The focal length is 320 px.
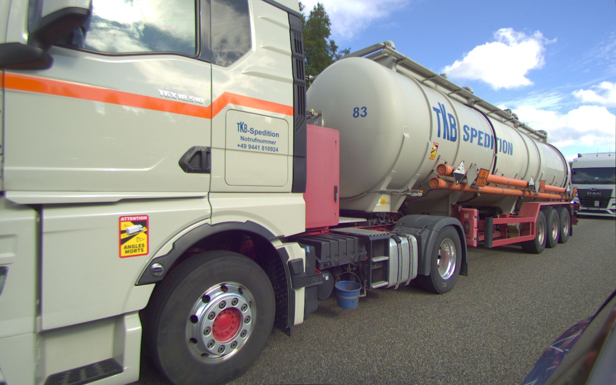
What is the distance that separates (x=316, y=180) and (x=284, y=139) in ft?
2.60

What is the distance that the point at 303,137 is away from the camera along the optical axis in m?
3.37

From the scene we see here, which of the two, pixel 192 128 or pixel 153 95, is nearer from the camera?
pixel 153 95

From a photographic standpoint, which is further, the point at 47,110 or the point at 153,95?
the point at 153,95

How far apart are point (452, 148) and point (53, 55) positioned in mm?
5164

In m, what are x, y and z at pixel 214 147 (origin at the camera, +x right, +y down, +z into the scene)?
(-0.66, -0.30, 2.36)

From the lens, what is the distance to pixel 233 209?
2450mm

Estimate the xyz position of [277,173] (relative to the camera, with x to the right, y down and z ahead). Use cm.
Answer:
(-23, -13, 274)

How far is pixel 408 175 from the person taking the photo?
483cm

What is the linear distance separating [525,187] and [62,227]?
959cm

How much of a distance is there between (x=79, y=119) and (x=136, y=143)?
32cm

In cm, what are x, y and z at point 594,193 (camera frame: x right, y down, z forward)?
(1695, 28, 1857)

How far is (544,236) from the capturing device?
26.4 ft

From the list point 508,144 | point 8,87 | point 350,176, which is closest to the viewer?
point 8,87

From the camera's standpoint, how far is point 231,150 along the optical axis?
8.05 ft

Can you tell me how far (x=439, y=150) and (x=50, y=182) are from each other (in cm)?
479

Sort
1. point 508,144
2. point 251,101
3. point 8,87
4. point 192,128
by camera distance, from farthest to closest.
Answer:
1. point 508,144
2. point 251,101
3. point 192,128
4. point 8,87

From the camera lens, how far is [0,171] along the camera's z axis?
5.37 feet

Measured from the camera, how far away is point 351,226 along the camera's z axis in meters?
4.61

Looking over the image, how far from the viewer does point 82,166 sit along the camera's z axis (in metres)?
1.87

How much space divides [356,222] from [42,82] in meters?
4.04

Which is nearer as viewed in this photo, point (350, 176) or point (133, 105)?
point (133, 105)

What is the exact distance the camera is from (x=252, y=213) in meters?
2.56
